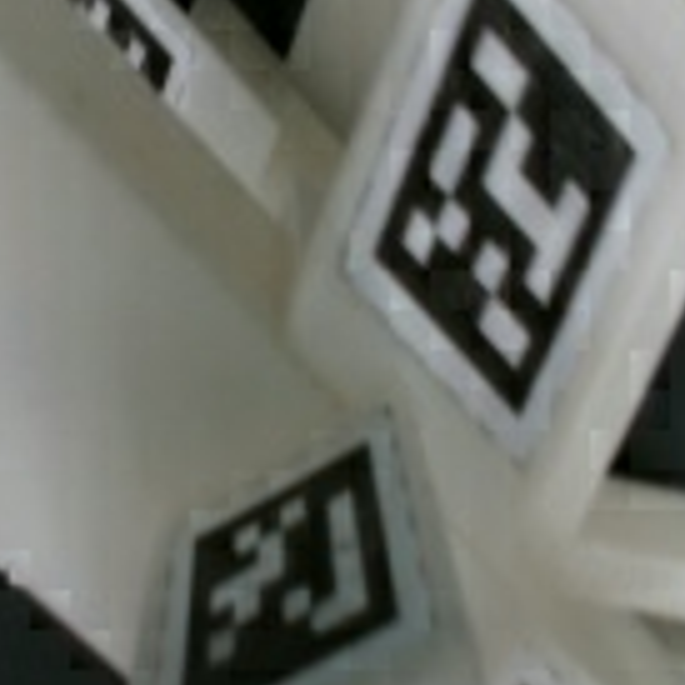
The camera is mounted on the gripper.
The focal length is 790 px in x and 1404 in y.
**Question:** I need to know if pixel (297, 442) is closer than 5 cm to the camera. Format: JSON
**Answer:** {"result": false}

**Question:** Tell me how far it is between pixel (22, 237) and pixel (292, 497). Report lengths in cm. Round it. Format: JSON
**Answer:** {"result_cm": 3}

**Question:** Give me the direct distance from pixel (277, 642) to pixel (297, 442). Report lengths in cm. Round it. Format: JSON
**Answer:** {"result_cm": 2}

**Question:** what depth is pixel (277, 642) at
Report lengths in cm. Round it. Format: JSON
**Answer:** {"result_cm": 7}

